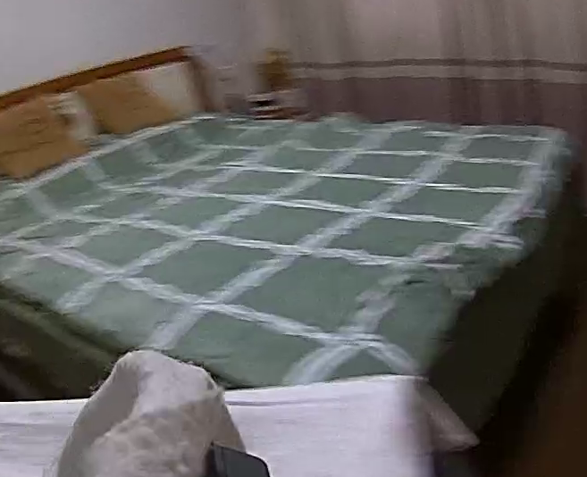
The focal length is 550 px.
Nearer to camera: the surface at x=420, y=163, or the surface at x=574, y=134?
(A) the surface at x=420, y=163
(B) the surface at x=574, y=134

(A)

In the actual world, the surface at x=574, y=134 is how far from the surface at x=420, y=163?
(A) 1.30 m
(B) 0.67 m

(A)

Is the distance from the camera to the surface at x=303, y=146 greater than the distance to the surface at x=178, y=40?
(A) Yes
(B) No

(B)

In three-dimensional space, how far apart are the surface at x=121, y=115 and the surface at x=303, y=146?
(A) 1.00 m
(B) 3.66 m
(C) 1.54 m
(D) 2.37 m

(A)

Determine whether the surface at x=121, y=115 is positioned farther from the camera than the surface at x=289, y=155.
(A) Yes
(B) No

(A)

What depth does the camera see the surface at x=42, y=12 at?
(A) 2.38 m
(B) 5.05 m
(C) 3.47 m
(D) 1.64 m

(A)

